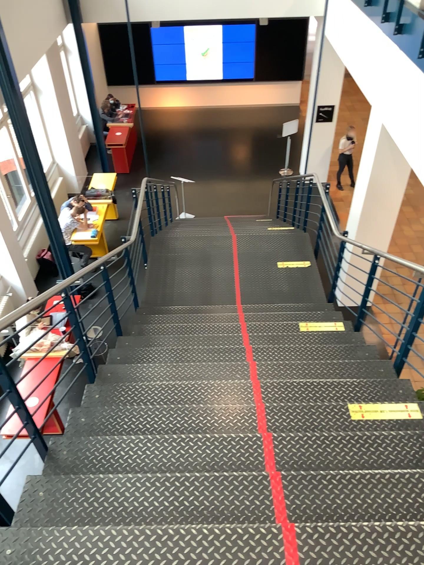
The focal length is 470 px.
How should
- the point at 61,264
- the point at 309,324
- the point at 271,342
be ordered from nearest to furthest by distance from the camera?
the point at 61,264 < the point at 271,342 < the point at 309,324

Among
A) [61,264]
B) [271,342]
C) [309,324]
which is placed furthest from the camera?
[309,324]

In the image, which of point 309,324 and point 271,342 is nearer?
point 271,342

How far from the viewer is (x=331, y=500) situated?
1.99m

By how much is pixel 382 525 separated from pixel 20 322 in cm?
176

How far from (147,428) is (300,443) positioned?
2.74ft

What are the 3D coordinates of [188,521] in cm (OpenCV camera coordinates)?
(-9, 98, 187)

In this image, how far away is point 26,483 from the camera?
210 centimetres

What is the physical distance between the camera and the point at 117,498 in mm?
2043

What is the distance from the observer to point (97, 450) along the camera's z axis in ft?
7.87

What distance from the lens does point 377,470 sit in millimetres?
2186

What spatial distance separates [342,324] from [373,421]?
5.73 ft

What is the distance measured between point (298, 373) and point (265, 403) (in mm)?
498

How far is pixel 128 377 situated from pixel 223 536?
67.4 inches

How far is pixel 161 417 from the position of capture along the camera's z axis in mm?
2727

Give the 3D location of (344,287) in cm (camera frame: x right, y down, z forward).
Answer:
(132, 10, 464)

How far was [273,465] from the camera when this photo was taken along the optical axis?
89.8 inches

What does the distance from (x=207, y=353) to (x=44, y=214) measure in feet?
5.62

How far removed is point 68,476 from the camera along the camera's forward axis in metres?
2.19

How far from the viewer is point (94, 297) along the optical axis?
11.7 feet

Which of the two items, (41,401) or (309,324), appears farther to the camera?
(309,324)

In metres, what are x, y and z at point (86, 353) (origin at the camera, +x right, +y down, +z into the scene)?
(-0.88, 0.54, 3.28)
